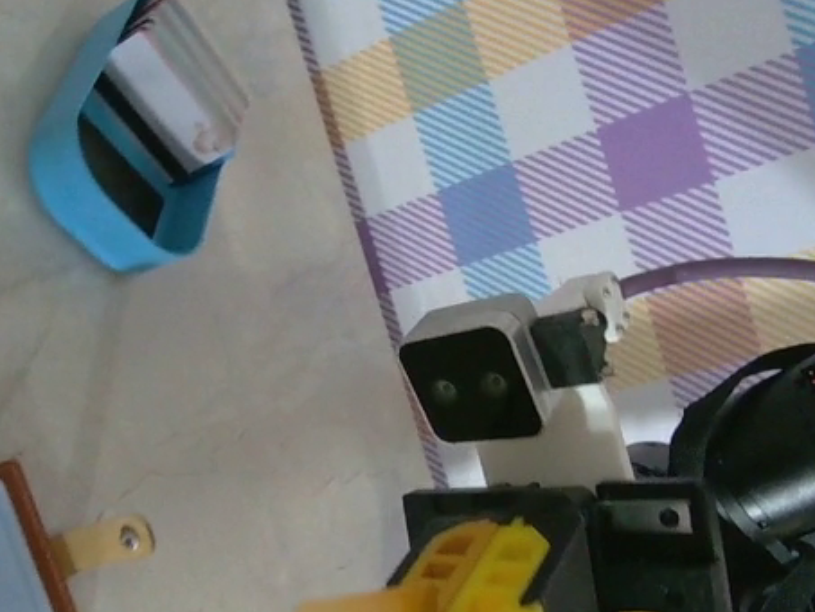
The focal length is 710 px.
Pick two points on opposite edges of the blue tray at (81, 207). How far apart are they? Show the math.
Physical span: about 13.1 cm
Edge pixels: (77, 57), (167, 261)
Apparent span = sqrt((167 - 77)^2 + (261 - 57)^2) = 223 px
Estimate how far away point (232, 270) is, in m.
0.525
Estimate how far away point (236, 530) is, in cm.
45.5
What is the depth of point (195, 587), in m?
0.409
